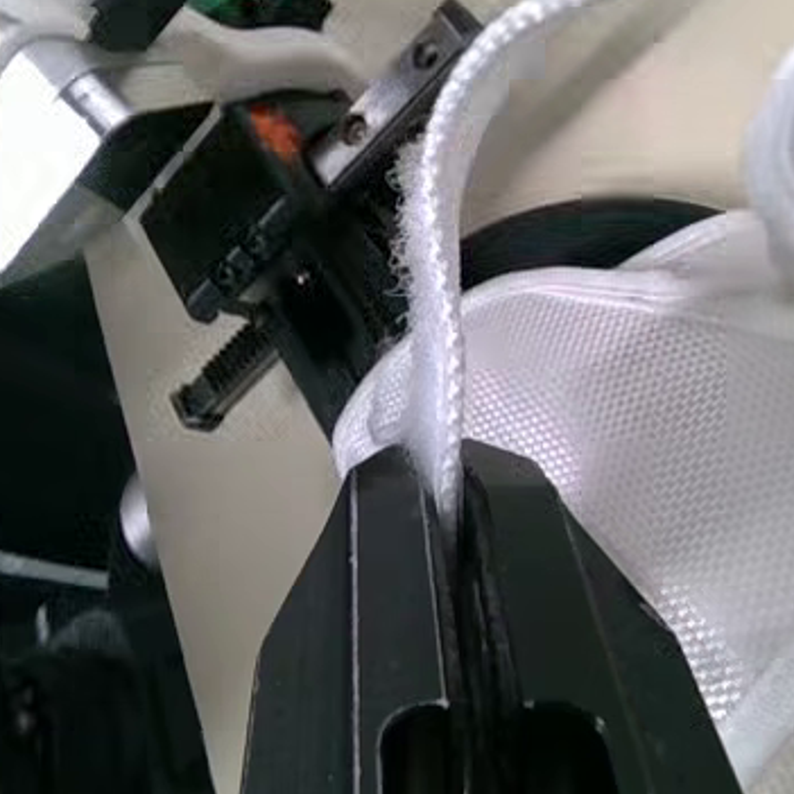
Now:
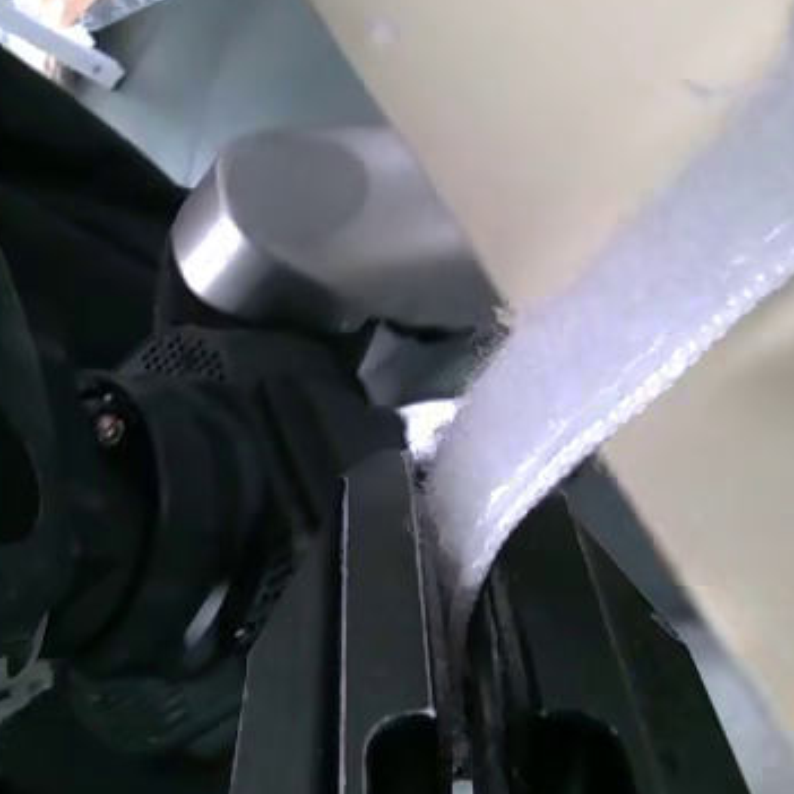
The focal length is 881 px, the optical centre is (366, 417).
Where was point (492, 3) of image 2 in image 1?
[245, 481]
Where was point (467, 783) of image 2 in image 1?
on the gripper
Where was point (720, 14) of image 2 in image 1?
hidden
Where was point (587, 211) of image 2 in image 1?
hidden
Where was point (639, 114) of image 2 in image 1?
hidden
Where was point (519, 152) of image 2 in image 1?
[244, 596]
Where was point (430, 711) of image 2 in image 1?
on the gripper
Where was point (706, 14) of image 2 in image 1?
hidden
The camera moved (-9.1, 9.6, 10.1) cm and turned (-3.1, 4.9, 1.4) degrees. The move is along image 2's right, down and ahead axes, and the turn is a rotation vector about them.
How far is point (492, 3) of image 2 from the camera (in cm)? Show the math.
Match in image 1: (245, 481)
Lens distortion: small
With the camera's turn undone = (245, 481) rotated by (3.1, -4.9, -1.4) degrees = (169, 438)
Shift in y = 438 - 3 = 435 px
Pixels from centre = 438 - 417 = 21 px
Depth = (focal length * move down - pixels from centre * move ahead) / shift = (881 * 9.6 - 21 * 10.1) / 435 = (8457.6 - 212.1) / 435 = 8245.5 / 435 = 19.0 cm
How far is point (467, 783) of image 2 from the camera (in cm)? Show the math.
Match in image 1: it moves with the camera, so can't triangulate
Depth ≈ 6.9 cm
